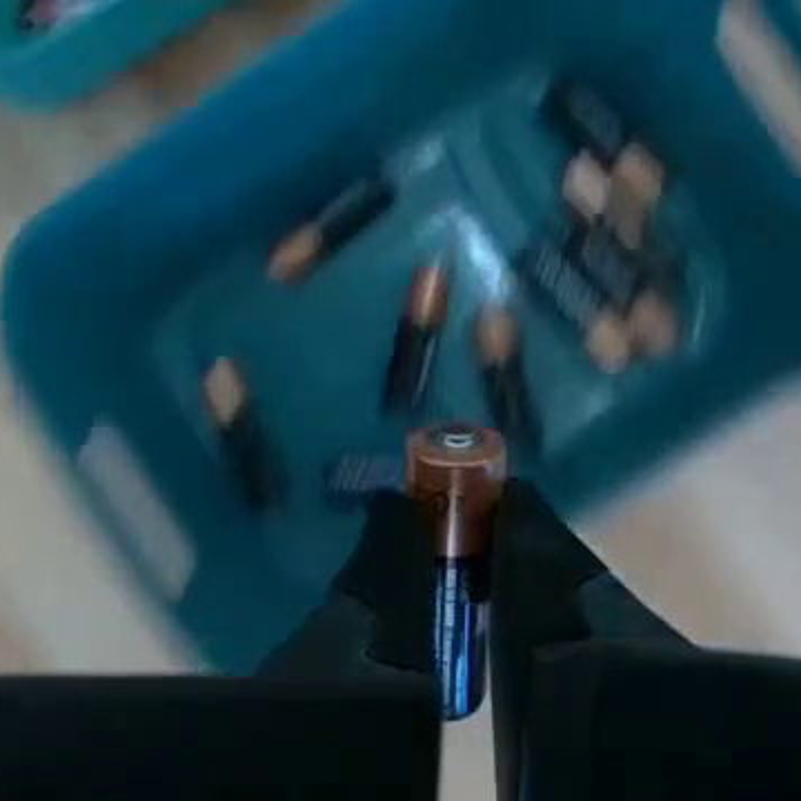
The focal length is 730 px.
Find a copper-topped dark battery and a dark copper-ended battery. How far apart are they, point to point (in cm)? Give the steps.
Copper-topped dark battery: pixel (457, 455), depth ≈ 9.9 cm
Dark copper-ended battery: pixel (348, 214), depth ≈ 24.0 cm
Offset across the image ≈ 7.2 cm
Depth offset = 24.0 - 9.9 = 14.1 cm
Distance = √(offset across the image² + depth offset²) = √(7.2² + 14.1²) = 15.8 cm
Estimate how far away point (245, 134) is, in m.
0.191
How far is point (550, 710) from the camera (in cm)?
5.5
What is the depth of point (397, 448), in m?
0.244
